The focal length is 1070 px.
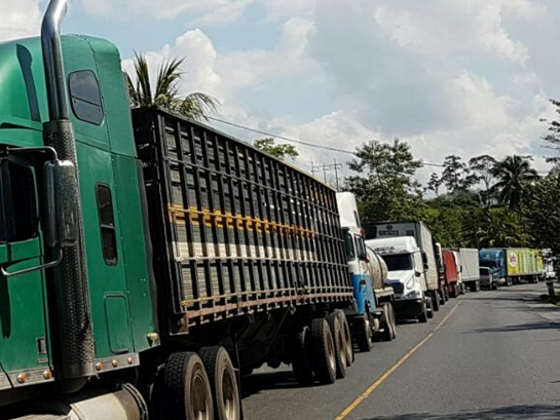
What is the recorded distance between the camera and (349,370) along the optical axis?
18534mm

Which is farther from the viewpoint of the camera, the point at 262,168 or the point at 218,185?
the point at 262,168

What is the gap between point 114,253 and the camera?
8.86 metres

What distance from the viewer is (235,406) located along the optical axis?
37.2ft

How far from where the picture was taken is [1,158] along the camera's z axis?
7289 millimetres

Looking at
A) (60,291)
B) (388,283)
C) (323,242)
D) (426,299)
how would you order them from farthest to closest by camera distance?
(426,299), (388,283), (323,242), (60,291)

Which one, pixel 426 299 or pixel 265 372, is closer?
pixel 265 372

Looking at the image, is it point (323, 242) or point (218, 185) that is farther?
point (323, 242)

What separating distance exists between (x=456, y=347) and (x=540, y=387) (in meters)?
7.84

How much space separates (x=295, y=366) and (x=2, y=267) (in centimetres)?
963

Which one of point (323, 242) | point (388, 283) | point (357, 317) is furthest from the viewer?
point (388, 283)

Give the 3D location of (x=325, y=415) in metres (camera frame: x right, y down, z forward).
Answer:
(0.53, 2.43, 12.69)

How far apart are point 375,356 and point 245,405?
6931 mm

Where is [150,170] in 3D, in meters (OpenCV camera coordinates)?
(-1.22, -0.37, 10.09)

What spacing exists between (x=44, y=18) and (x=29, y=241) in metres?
1.77

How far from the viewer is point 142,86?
87.6ft

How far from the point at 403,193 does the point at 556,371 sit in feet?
208

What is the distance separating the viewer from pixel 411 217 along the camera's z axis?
258 feet

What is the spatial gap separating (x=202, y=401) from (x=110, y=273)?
2.19 meters

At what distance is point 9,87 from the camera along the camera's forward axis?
305 inches

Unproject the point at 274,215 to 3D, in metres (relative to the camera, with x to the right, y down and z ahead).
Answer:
(-0.07, 0.07, 14.25)

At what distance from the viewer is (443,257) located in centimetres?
5387

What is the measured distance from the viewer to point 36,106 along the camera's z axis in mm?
8049
